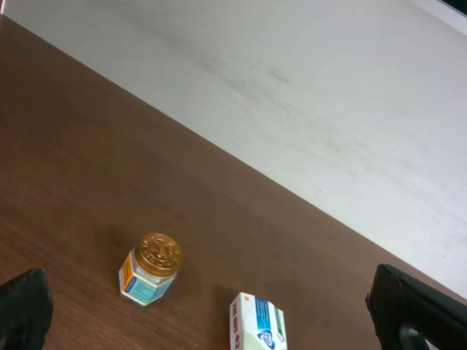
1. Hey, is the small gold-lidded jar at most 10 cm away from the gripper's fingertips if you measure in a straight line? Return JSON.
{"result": false}
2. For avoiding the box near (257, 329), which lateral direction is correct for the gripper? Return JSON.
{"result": "left"}
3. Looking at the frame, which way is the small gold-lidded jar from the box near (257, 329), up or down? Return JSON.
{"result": "up"}
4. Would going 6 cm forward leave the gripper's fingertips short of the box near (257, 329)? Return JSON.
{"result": true}
